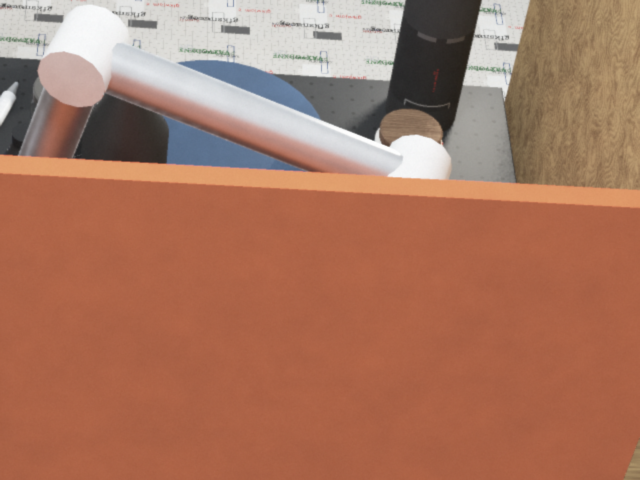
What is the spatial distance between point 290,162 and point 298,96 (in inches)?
23.95

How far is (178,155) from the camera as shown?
2.260 meters

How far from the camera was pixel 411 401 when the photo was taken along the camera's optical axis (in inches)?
67.35

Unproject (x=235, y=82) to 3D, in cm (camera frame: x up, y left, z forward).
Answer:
(19.3, 10.4, 234.9)

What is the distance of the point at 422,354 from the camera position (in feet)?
5.459

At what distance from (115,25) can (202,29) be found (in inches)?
66.14

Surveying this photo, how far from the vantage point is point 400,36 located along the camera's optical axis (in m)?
2.272

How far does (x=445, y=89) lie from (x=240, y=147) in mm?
255

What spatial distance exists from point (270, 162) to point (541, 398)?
0.655 meters

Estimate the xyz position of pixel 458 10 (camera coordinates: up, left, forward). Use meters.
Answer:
(0.264, -0.159, 2.198)

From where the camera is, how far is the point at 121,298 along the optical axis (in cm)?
159.6

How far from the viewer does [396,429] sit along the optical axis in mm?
1740

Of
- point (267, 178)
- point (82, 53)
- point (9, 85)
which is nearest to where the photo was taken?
point (267, 178)

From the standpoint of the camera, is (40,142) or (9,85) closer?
(40,142)

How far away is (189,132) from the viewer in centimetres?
228.9

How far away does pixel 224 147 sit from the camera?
227.8 cm

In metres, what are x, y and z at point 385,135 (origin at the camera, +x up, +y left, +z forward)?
(0.118, -0.074, 2.169)

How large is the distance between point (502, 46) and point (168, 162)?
4.302 ft

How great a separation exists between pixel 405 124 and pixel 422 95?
117 millimetres

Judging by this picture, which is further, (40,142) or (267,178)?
(40,142)

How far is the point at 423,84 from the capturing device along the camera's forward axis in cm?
228.0

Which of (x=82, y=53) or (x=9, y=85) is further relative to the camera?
(x=9, y=85)

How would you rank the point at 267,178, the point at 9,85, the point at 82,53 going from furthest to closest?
the point at 9,85, the point at 82,53, the point at 267,178
